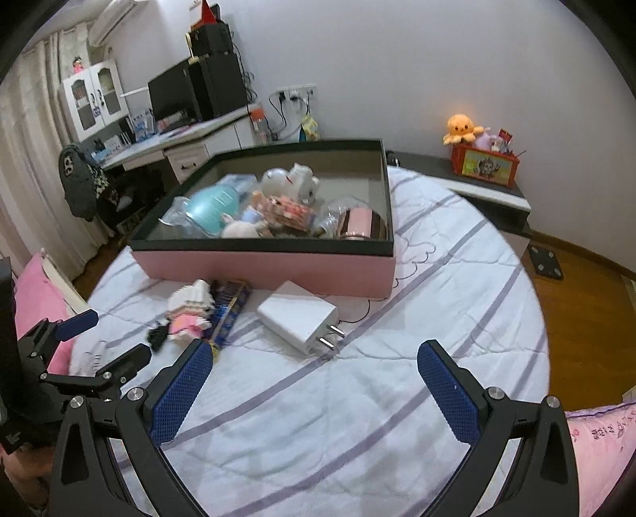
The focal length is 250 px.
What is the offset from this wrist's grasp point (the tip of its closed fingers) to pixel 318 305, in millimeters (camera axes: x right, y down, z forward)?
(3, -13, 50)

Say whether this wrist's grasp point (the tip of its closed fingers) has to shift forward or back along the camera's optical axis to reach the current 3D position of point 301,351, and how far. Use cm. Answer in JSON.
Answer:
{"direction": "forward", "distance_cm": 4.6}

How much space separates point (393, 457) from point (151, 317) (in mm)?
249

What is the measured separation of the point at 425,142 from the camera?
1070mm

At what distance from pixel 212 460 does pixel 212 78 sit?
139.6 cm

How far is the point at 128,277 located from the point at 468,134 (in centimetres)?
124.1

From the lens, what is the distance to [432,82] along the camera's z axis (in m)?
0.816

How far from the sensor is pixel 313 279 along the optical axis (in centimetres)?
19.7

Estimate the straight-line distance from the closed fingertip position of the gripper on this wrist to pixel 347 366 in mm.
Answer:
49

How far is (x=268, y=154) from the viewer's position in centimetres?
35.4

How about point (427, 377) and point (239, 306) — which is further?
point (239, 306)

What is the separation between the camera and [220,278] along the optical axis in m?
0.223

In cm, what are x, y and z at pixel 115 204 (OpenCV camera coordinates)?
(-141.0, -49.0, 127.7)

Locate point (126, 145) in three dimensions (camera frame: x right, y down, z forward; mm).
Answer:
(-1786, -1216, 1586)

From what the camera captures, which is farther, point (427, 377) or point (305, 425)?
point (305, 425)

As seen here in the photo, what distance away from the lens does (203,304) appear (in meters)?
0.180

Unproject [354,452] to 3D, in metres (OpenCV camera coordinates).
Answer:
(0.025, 0.109, 0.119)

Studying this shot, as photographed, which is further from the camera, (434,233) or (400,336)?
(434,233)

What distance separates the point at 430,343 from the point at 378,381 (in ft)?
0.221

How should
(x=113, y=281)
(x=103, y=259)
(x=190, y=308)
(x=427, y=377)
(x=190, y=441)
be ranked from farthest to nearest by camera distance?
1. (x=103, y=259)
2. (x=113, y=281)
3. (x=190, y=308)
4. (x=190, y=441)
5. (x=427, y=377)

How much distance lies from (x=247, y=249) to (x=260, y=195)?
0.092 metres

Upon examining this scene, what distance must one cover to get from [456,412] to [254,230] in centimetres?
21.2

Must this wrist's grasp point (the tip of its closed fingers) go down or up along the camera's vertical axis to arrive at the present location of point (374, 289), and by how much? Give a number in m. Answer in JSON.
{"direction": "up", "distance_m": 0.023}

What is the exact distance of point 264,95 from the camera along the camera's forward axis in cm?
115.0

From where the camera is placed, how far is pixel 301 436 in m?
0.131

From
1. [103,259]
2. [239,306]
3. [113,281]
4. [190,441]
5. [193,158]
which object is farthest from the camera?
[103,259]

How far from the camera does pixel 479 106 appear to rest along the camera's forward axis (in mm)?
790
